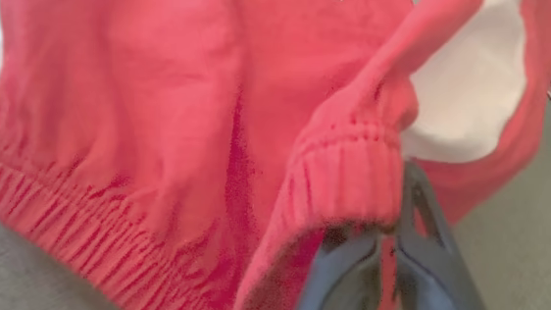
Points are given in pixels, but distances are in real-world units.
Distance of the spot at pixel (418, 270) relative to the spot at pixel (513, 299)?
0.188 metres
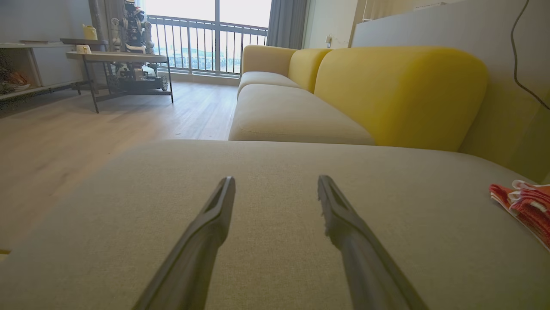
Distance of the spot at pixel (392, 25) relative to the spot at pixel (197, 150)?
1.498 metres
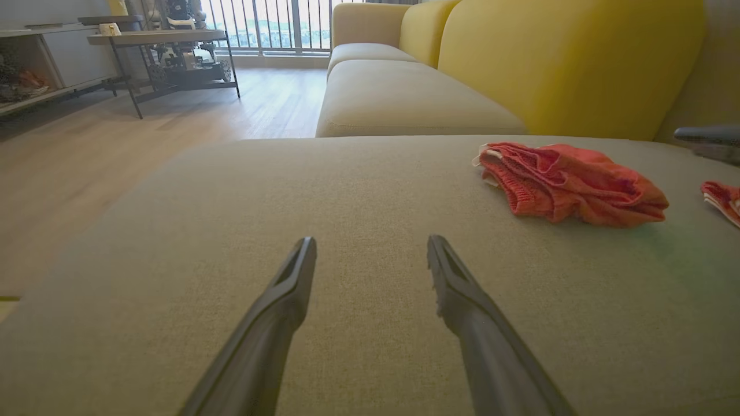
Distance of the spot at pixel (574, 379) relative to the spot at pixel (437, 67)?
1.819 metres
